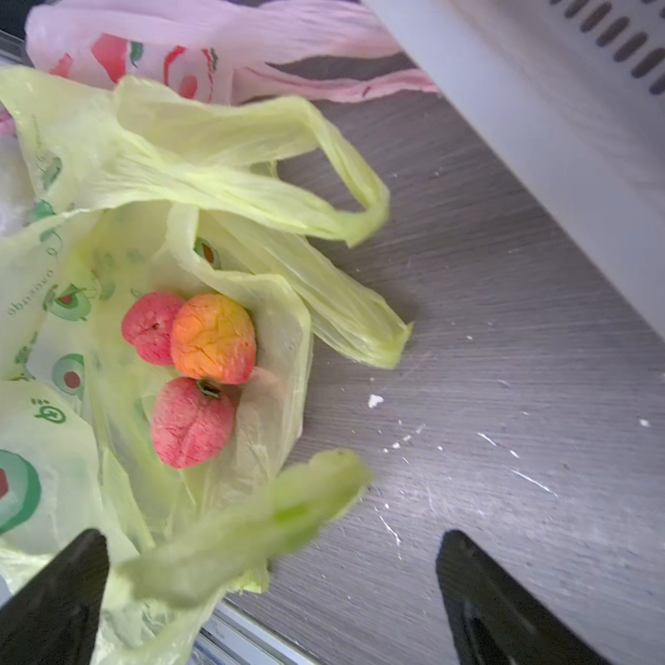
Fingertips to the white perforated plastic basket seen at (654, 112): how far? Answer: roughly 20 centimeters
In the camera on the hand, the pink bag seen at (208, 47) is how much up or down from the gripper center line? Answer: That's 14 centimeters up, gripper frame.
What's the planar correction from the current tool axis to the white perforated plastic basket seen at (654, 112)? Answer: Aligning the claw with the white perforated plastic basket seen at (654, 112) in the gripper's frame takes 14 centimeters right and 10 centimeters up.
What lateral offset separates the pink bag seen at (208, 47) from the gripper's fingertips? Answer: For the pink bag seen at (208, 47): 5 centimeters left.
